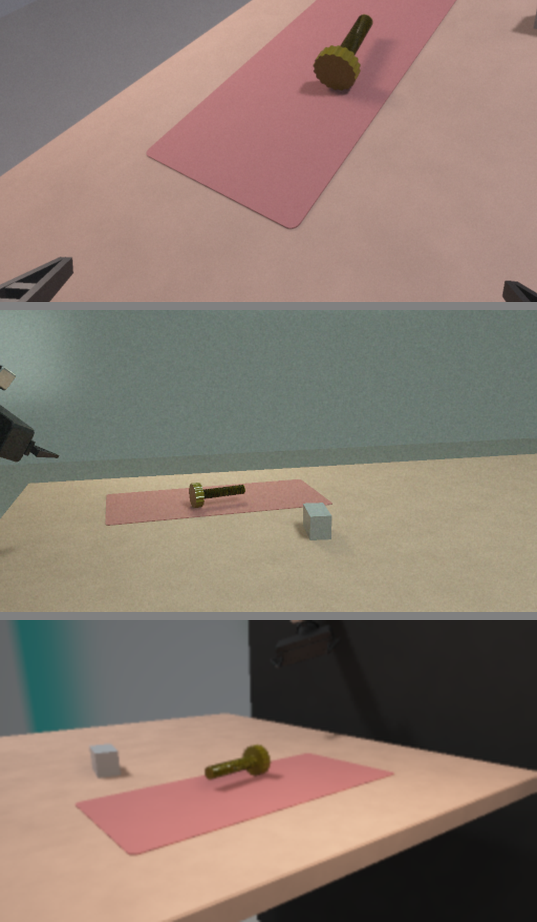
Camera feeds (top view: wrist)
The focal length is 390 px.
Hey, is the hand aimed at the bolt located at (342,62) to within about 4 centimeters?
No

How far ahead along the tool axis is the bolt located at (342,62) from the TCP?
Looks like 0.309 meters.

